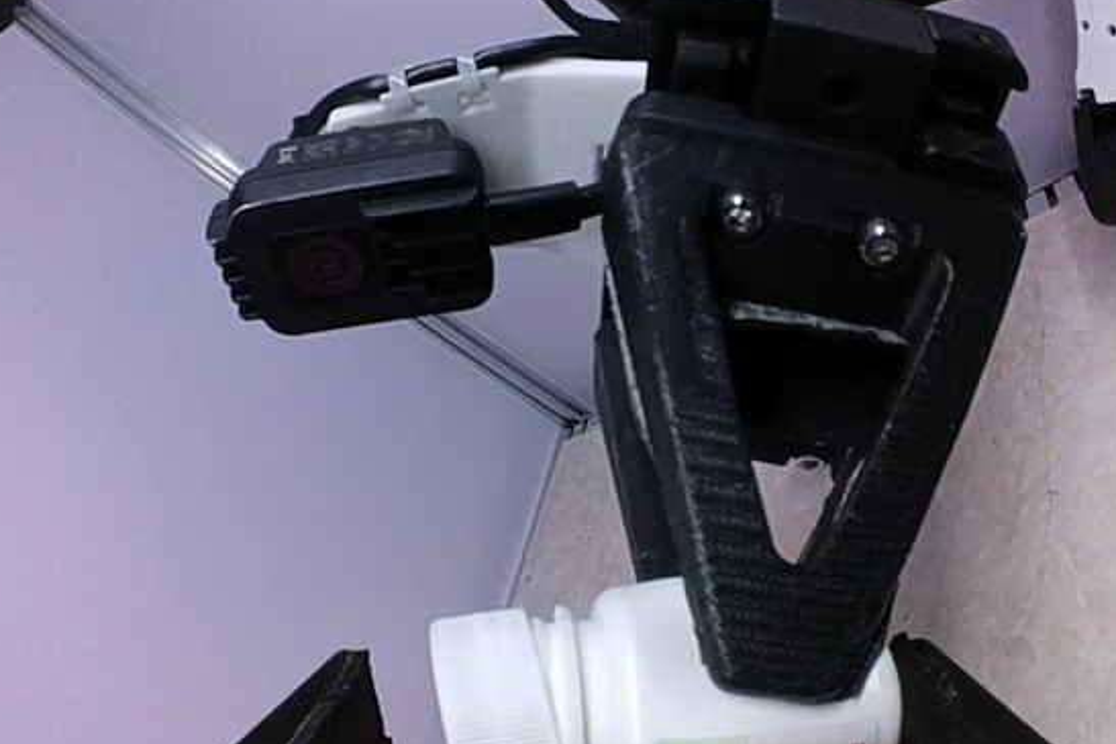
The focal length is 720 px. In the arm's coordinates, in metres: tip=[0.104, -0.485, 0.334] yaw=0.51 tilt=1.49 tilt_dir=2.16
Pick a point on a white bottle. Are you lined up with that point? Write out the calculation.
White bottle: pixel (564, 708)
Going straight down, the gripper lands at: (631, 688)
Offset right in the image ~ 0.011 m (measured in the arm's xy plane; from this camera angle, the point appears left of the landing spot)
Offset up in the image ~ -0.014 m
Image right, in the arm's axes = (cos(yaw), sin(yaw)) = (cos(0.51), sin(0.51)) = (0.873, 0.488)
Image up, in the arm's axes = (-sin(yaw), cos(yaw)) = (-0.488, 0.873)
Move = offset right * image right + offset up * image up = 0.011 * (0.873, 0.488) + (-0.014) * (-0.488, 0.873) = (0.016, -0.007) m
Goal = tip + move = (0.104, -0.485) + (0.016, -0.007) = (0.120, -0.492) m
Distance to move = sqrt(0.016**2 + (-0.007)**2) = 0.017 m
Lined up (within 0.02 m)? 0.017 < 0.02, so yes
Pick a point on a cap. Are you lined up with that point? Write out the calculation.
Cap: pixel (490, 681)
Going straight down, the gripper lands at: (631, 688)
Offset right in the image ~ 0.007 m (measured in the arm's xy plane; from this camera angle, the point appears left of the landing spot)
Offset up in the image ~ -0.013 m
Image right, in the arm's axes = (cos(yaw), sin(yaw)) = (cos(0.51), sin(0.51)) = (0.873, 0.488)
Image up, in the arm's axes = (-sin(yaw), cos(yaw)) = (-0.488, 0.873)
Move = offset right * image right + offset up * image up = 0.007 * (0.873, 0.488) + (-0.013) * (-0.488, 0.873) = (0.012, -0.008) m
Goal = tip + move = (0.104, -0.485) + (0.012, -0.008) = (0.116, -0.493) m
Distance to move = sqrt(0.012**2 + (-0.008)**2) = 0.014 m
Lined up (within 0.02 m)? 0.014 < 0.02, so yes
